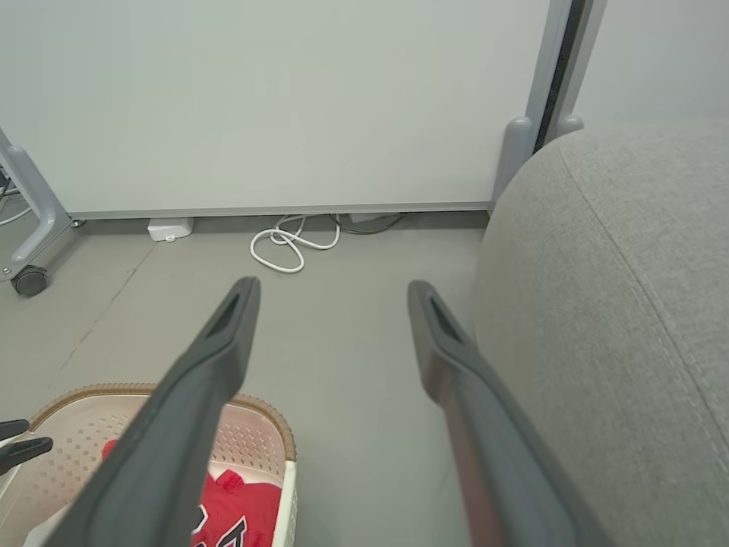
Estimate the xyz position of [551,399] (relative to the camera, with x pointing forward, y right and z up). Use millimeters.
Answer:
(243, 119, -80)

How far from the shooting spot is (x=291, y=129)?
63.3cm

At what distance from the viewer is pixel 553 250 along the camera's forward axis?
282mm

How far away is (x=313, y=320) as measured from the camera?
2.074ft

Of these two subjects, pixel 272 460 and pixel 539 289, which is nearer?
pixel 539 289

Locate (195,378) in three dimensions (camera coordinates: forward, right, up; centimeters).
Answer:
(7.0, -3.3, -2.1)

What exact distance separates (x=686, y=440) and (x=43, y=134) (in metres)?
0.952

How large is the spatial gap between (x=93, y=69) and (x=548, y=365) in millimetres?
762

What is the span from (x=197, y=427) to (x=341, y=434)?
1.523 ft

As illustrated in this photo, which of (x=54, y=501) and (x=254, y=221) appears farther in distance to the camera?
(x=254, y=221)

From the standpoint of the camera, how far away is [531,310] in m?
0.291

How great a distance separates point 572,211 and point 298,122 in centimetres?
48.3

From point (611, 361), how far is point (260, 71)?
1.950 feet

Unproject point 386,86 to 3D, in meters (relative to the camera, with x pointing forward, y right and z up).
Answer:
(0.581, 0.033, 0.295)

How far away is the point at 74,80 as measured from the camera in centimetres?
57.3

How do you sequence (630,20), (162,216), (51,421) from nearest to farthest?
1. (51,421)
2. (630,20)
3. (162,216)

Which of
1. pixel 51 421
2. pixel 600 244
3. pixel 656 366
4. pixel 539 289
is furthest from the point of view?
pixel 51 421

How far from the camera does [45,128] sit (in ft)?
2.072

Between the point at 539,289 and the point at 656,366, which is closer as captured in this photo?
the point at 656,366

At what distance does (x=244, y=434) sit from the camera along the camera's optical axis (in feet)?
1.291

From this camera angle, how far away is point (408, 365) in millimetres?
564

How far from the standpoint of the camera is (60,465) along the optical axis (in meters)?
0.369

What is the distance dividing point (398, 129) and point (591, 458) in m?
0.554
